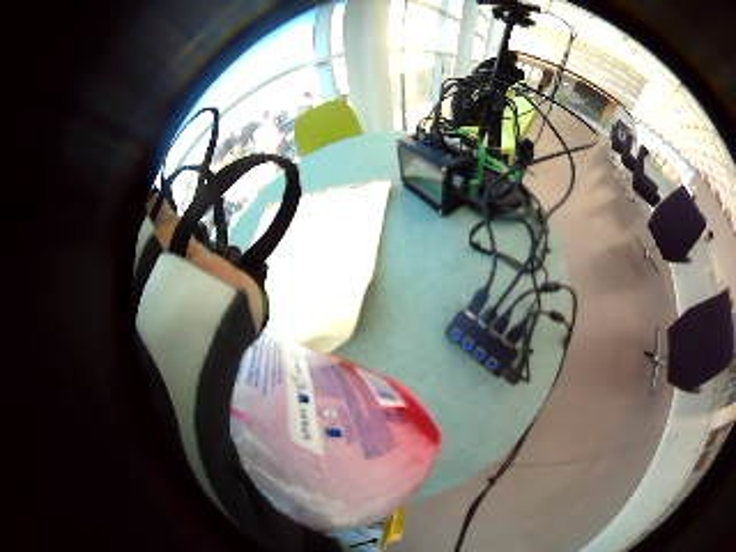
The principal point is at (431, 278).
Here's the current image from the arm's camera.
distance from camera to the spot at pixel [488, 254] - 0.278 m.
